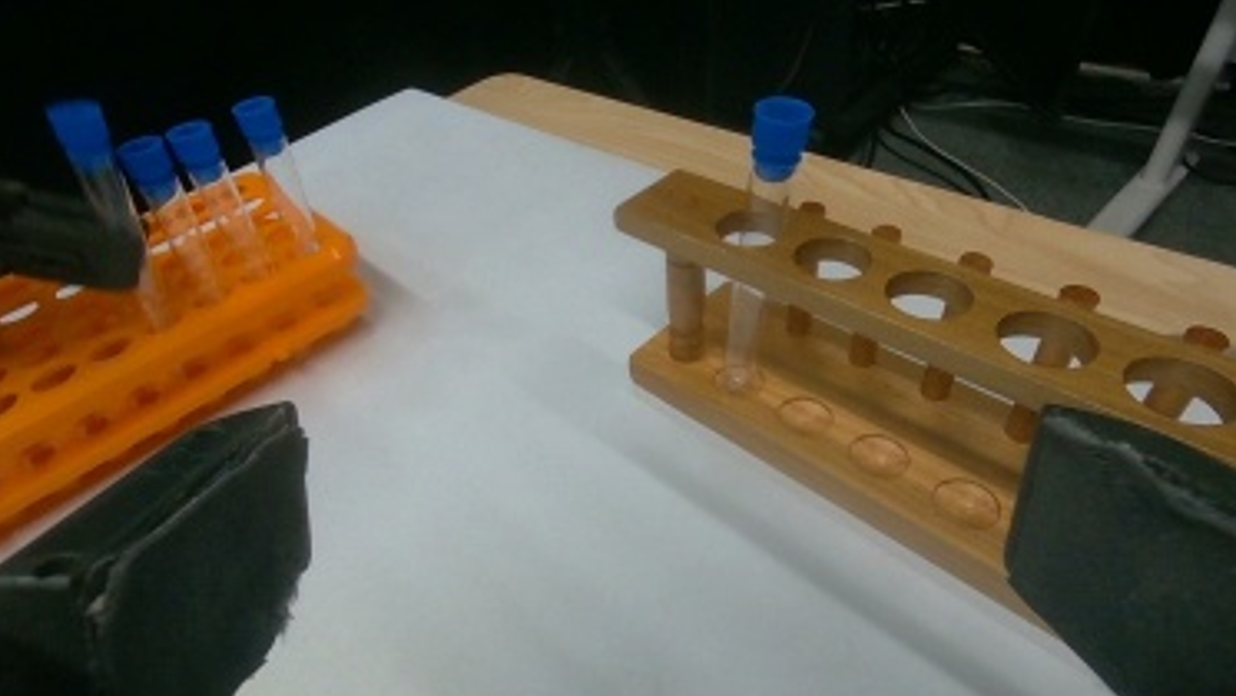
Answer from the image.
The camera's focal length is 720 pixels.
(1) What would you say the width of the blue cap near (786, 114) is?
Solution: About 1.4 centimeters.
(2) the depth at the blue-capped test tube near (190, 137)?
Solution: About 27.2 centimeters.
(3) I need the length of the blue cap near (786, 114).
Solution: About 2.3 centimeters.
(4) Hey, which is nearer the camera, the orange rack near (38, 386) or the blue cap near (786, 114)?
Solution: The blue cap.
